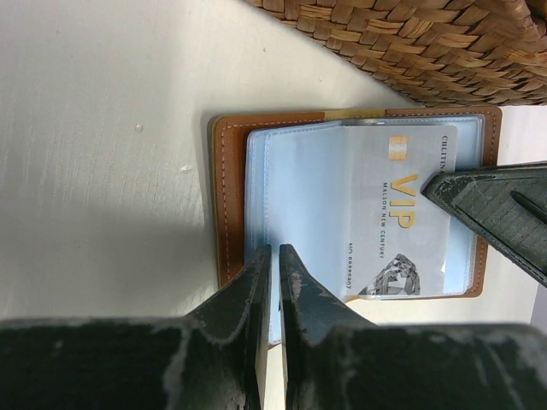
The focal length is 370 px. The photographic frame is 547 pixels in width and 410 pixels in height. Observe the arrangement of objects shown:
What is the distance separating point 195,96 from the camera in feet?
0.418

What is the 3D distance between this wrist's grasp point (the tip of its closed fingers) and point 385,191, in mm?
61

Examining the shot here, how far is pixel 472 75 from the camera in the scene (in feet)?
0.520

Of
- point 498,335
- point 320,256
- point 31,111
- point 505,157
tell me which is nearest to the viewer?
point 498,335

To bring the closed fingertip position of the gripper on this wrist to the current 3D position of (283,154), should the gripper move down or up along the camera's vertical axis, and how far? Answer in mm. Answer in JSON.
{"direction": "up", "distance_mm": 39}

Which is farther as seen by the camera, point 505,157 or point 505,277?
point 505,277

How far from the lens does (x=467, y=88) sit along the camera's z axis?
17.7 cm

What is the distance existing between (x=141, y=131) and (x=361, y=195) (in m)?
0.099

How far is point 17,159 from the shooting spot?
0.096 m

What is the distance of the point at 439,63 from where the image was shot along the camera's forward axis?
0.151 m

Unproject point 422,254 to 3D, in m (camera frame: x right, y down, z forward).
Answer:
(0.073, 0.024, 0.180)

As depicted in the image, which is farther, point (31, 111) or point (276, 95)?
point (276, 95)

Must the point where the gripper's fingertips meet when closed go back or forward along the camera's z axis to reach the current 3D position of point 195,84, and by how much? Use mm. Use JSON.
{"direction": "back", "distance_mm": 22}

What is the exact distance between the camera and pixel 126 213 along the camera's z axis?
117 mm

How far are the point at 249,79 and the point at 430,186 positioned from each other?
3.76 inches

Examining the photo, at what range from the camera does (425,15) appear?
119mm

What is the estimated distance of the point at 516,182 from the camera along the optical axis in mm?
162

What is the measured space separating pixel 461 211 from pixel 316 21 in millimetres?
105

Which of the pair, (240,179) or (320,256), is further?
(320,256)

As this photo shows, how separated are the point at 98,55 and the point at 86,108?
16 mm

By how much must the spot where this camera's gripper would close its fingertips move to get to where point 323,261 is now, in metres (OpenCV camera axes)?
(0.023, 0.007, 0.020)

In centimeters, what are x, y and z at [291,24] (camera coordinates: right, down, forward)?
(0.7, -7.1, 14.5)

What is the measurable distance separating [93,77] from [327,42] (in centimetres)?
9.4

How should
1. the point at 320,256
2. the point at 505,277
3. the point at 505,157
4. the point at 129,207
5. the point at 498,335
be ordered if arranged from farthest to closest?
the point at 505,277, the point at 505,157, the point at 320,256, the point at 129,207, the point at 498,335

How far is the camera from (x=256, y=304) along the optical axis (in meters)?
0.087

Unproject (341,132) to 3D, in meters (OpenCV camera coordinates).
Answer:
(0.030, -0.032, 0.162)
